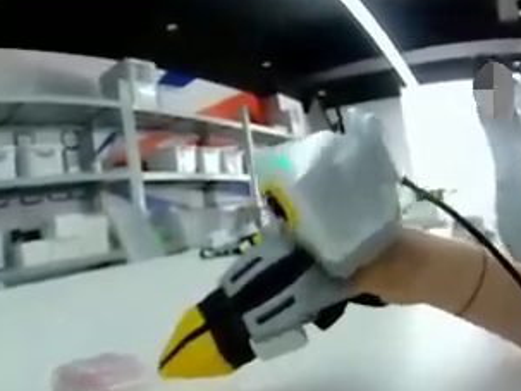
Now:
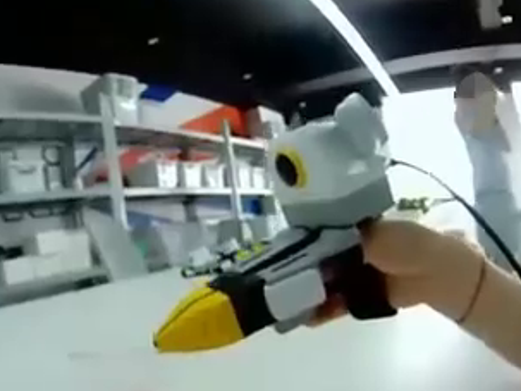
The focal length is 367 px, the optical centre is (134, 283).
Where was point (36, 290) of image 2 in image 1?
[54, 271]
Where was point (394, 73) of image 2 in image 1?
[413, 63]
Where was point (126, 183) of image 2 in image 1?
[144, 167]
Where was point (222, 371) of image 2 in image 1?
hidden
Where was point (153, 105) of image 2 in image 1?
[172, 91]
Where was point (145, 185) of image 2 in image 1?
[163, 169]
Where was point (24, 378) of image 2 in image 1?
[42, 348]
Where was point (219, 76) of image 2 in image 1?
[237, 63]
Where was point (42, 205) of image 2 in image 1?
[60, 189]
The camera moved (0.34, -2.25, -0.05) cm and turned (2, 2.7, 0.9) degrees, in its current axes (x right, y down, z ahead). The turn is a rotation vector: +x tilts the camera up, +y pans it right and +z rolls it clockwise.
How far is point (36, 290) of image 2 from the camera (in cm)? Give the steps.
In image 1: (54, 271)
Lens distortion: small
With the camera's turn undone = (54, 271) rotated by (-2, -2.7, -0.9) degrees = (36, 285)
Disparity in y = 285 - 290 = -5 px, too small to triangulate
Depth by eye ≈ 257.7 cm
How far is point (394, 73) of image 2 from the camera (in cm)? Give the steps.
In image 1: (413, 63)
Lens distortion: too large to triangulate
Depth by eye ≈ 321.0 cm
